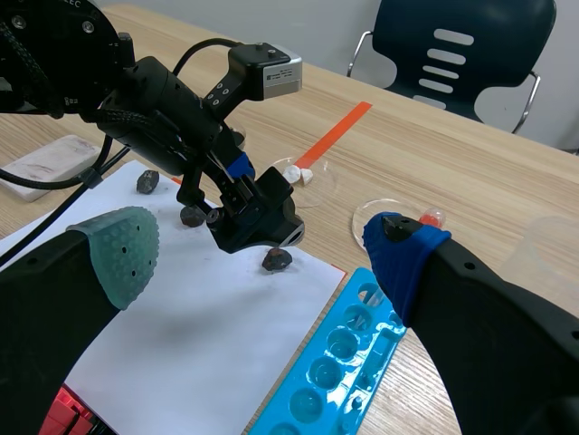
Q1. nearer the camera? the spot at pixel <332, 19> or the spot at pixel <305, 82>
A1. the spot at pixel <305, 82>

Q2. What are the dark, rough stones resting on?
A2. A white sheet of paper

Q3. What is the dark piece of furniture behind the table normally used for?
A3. Sitting on

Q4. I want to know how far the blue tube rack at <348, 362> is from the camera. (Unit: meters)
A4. 0.274 m

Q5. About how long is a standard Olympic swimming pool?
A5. 50 metres

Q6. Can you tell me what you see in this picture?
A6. A robot arm reaches over dark stones on white paper on a wooden table, with a blue holder with round holes, clear dishes and a dark chair nearby.

